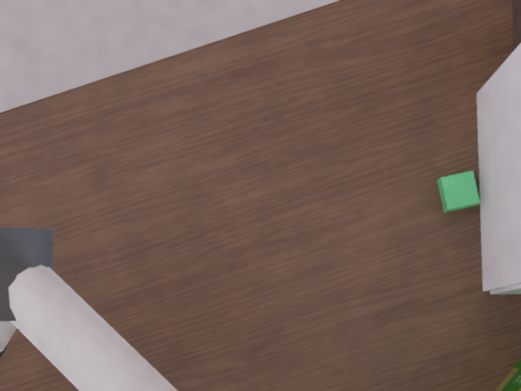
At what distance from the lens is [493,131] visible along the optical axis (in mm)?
1661

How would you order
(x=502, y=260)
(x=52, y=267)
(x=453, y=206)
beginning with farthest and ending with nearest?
1. (x=453, y=206)
2. (x=502, y=260)
3. (x=52, y=267)

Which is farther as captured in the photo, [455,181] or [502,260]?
[455,181]

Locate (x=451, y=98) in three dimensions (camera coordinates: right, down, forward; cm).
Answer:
(19.8, -10.0, 178.2)

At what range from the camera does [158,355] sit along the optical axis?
5.772ft

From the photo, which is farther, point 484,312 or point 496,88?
point 484,312

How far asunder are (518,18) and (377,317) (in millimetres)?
341

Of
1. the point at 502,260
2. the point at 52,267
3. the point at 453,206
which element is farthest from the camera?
the point at 453,206

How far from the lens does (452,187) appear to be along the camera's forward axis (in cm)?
174.0

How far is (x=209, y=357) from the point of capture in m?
1.759

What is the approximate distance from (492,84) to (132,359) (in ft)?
1.712

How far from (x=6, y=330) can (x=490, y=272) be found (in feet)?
1.712

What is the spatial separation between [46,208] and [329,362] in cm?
33.1

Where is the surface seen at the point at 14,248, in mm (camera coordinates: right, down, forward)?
(-198, 42, 1383)

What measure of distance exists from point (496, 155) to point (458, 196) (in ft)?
0.339

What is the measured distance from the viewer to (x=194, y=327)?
5.780 feet

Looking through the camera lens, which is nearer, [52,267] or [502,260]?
[52,267]

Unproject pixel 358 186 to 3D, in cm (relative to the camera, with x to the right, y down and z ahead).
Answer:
(10.1, -0.9, 177.4)

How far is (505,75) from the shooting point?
1573 millimetres

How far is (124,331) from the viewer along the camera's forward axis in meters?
1.761

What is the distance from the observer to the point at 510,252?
1.565 m

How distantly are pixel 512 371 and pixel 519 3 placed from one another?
37.6 centimetres

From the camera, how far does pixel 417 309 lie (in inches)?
69.44
